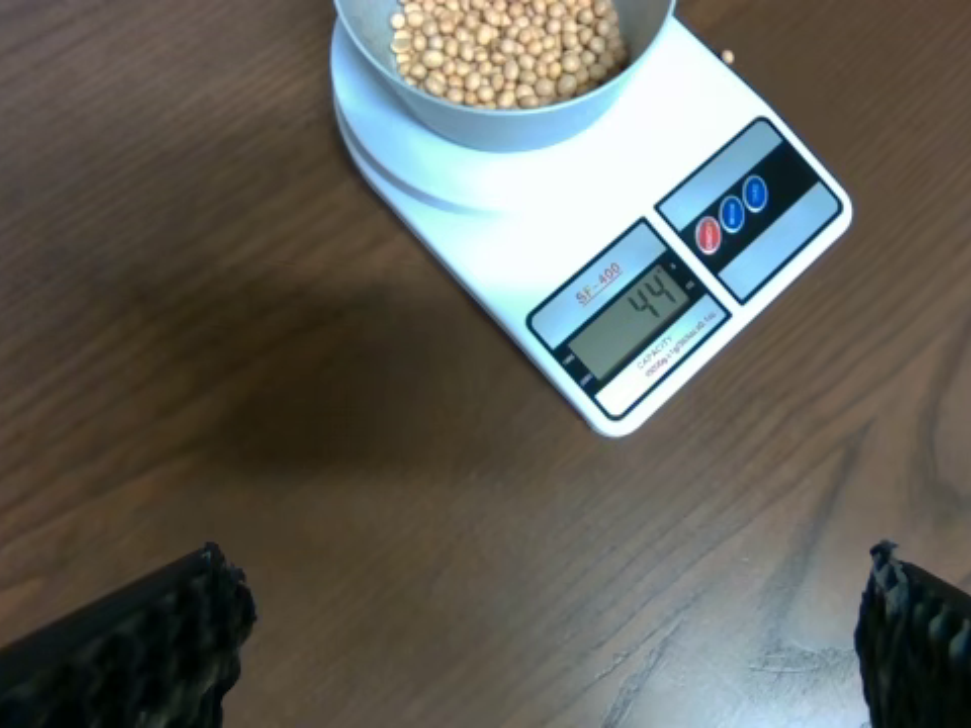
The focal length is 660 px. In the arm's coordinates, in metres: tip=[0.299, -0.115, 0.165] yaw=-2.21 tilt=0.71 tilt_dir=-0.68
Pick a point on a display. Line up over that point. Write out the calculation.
Display: pixel (642, 318)
Where the gripper would land: (540, 558)
Error right in the picture ≈ 0.040 m
Error up in the picture ≈ 0.095 m
Picture right, in the arm's axes = (cos(yaw), sin(yaw)) = (cos(-2.21), sin(-2.21)) = (-0.597, -0.803)
Picture up, in the arm's axes = (-sin(yaw), cos(yaw)) = (0.803, -0.597)
Move = error right · picture right + error up · picture up = 0.040 · (-0.597, -0.803) + 0.095 · (0.803, -0.597) = (0.052, -0.089) m
New position = tip + move = (0.299, -0.115) + (0.052, -0.089) = (0.351, -0.204) m
Distance to move = √(0.052² + (-0.089)²) = 0.103 m
Lined up before the move (within 0.02 m)? 0.103 ≥ 0.02, so no
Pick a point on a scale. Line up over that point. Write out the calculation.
Scale: pixel (777, 243)
Where the gripper would land: (540, 558)
Error right in the picture ≈ 0.099 m
Error up in the picture ≈ 0.130 m
Picture right, in the arm's axes = (cos(yaw), sin(yaw)) = (cos(-2.21), sin(-2.21)) = (-0.597, -0.803)
Picture up, in the arm's axes = (-sin(yaw), cos(yaw)) = (0.803, -0.597)
Move = error right · picture right + error up · picture up = 0.099 · (-0.597, -0.803) + 0.130 · (0.803, -0.597) = (0.045, -0.157) m
New position = tip + move = (0.299, -0.115) + (0.045, -0.157) = (0.344, -0.272) m
Distance to move = √(0.045² + (-0.157)²) = 0.163 m
Lined up before the move (within 0.02 m)? 0.163 ≥ 0.02, so no
